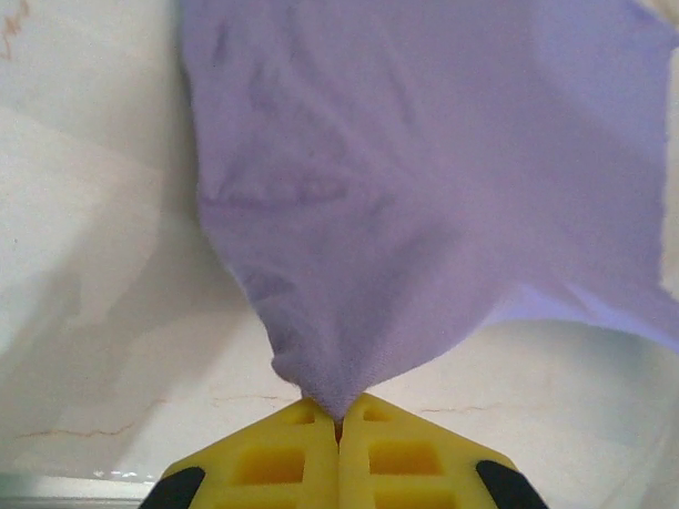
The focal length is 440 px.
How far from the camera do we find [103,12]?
221 mm

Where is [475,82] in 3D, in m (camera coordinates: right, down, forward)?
(0.117, -0.148, 0.374)

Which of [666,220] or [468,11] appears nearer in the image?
[468,11]

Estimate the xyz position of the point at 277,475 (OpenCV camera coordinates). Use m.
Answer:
(-0.010, 0.038, 0.074)

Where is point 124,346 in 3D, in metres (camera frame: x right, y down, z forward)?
(-0.108, 0.046, 0.216)

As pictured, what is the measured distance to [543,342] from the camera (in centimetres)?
41.2

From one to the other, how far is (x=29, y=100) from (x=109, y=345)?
122 mm

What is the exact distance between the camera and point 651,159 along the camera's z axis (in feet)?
1.81

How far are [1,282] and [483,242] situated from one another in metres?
0.30

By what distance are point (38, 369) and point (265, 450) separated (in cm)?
17.8

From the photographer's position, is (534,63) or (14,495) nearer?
(14,495)

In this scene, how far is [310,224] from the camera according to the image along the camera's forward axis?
255mm

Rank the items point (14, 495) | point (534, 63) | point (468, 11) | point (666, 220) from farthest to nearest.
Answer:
point (666, 220)
point (534, 63)
point (468, 11)
point (14, 495)

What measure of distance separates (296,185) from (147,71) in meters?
0.10

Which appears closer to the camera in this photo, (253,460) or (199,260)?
(253,460)

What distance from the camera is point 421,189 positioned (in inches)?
12.48

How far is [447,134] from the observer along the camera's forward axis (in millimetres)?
347

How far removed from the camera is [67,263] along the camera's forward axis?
0.672 ft

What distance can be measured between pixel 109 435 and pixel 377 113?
0.25m

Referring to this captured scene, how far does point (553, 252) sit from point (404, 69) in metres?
0.21

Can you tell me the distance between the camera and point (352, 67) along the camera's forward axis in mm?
299

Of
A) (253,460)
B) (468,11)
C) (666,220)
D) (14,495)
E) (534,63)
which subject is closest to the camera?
(253,460)

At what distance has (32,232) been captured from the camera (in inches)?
7.81
